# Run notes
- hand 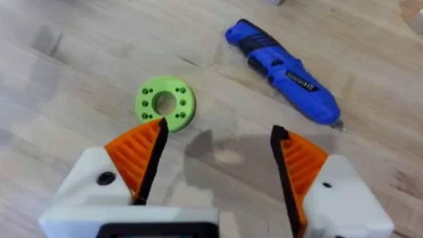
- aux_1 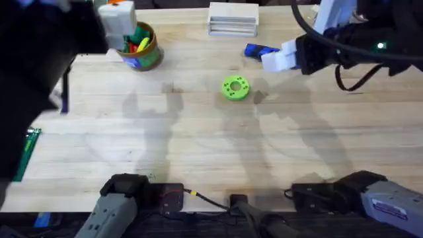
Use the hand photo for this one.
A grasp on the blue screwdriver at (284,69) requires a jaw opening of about 52 millimetres.
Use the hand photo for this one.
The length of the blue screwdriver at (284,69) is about 220 millimetres.
